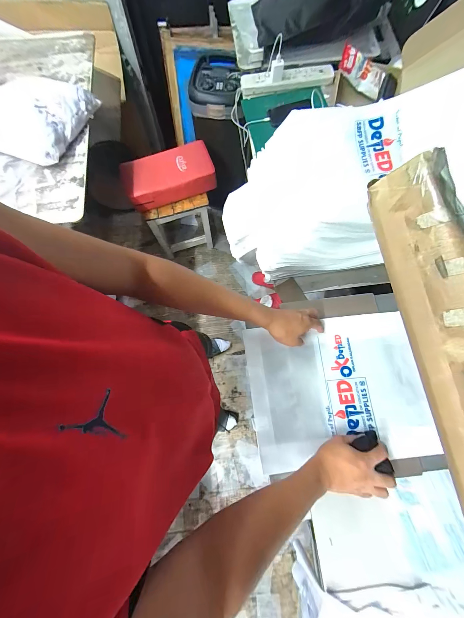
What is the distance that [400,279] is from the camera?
187 millimetres

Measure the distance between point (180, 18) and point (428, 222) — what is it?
5.365ft

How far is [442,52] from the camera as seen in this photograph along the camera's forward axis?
2.318ft

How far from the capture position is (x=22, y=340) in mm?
163

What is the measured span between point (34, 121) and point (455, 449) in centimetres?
115.1

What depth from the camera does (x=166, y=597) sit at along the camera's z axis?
0.223 meters

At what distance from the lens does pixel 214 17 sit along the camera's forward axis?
118.6cm

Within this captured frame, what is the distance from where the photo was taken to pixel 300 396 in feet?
1.667

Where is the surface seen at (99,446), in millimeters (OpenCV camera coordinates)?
(-109, 112, 192)

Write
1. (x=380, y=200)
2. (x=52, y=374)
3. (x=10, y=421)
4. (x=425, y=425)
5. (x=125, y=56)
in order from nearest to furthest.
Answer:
(x=10, y=421)
(x=52, y=374)
(x=380, y=200)
(x=425, y=425)
(x=125, y=56)

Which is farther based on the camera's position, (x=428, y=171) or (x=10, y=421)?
(x=428, y=171)

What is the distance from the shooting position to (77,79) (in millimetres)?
855

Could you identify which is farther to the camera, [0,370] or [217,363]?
[217,363]

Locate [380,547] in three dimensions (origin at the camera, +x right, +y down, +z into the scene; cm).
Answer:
(34.1, 55.0, 53.9)

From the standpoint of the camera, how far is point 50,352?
6.92 inches

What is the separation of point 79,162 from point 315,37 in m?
0.953

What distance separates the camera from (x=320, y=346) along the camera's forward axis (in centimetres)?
53.3

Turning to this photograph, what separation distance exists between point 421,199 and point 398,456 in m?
0.517

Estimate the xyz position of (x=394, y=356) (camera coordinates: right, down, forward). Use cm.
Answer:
(35.6, 10.5, 51.4)

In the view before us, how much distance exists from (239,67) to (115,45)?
2.209ft

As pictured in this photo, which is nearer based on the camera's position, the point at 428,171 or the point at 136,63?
the point at 428,171

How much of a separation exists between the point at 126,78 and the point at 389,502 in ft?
6.681

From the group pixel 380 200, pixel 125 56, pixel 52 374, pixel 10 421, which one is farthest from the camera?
pixel 125 56
